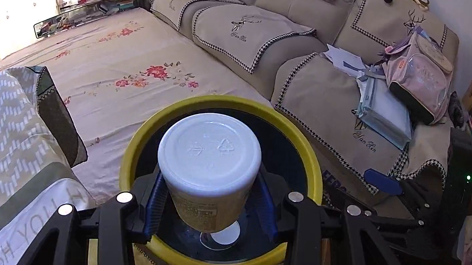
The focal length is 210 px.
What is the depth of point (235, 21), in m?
1.043
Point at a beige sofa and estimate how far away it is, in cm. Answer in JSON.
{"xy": [308, 30], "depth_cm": 106.2}
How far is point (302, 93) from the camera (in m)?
0.753
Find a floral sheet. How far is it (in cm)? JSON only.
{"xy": [129, 70], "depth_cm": 113.9}
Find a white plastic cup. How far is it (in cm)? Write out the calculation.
Location: (209, 149)
Edge pixels: (168, 188), (261, 150)
Apparent size = √((261 − 168)² + (188 − 150)²) = 100 px
True size ≈ 4.4 cm
Depth = focal length × true size ÷ apparent size = 210 × 4.4 ÷ 100 = 9.2 cm
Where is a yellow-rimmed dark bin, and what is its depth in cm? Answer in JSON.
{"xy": [305, 156], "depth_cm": 23.2}
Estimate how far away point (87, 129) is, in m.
0.805
